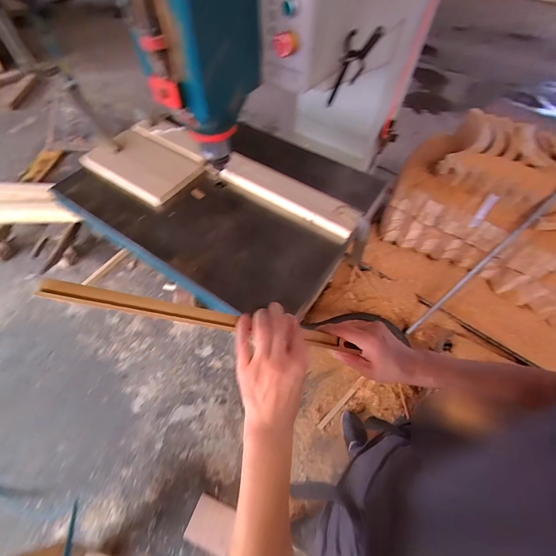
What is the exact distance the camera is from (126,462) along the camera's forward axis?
3.938 feet

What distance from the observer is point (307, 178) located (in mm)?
914

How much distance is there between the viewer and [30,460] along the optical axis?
127.5cm

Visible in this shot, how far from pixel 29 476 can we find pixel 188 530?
74.5 cm

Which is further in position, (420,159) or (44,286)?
(420,159)

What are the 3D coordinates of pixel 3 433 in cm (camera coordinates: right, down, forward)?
(-122.1, 69.4, 128.4)

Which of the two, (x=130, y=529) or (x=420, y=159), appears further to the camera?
(x=420, y=159)

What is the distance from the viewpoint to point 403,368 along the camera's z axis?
16.25 inches

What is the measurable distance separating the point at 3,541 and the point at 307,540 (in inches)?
45.77

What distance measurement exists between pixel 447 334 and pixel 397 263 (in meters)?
0.444

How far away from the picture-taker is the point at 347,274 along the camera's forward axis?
1.679 meters

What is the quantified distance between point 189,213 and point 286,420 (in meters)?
0.610

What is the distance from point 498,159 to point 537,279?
55.5 cm

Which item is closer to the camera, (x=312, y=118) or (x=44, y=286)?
(x=44, y=286)

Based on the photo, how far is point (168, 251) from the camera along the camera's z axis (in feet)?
2.355

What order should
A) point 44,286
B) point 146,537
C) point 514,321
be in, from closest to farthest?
point 44,286, point 146,537, point 514,321

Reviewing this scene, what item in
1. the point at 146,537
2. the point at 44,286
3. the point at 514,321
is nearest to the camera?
the point at 44,286

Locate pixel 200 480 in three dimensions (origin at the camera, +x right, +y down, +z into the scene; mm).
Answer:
(-330, 859, 1223)

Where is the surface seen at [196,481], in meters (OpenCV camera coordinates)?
(-0.343, 0.861, 1.220)

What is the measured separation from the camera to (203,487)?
120.9 cm

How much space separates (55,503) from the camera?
1153mm

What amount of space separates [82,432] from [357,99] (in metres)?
1.882

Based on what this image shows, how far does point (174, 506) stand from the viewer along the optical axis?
3.847 feet
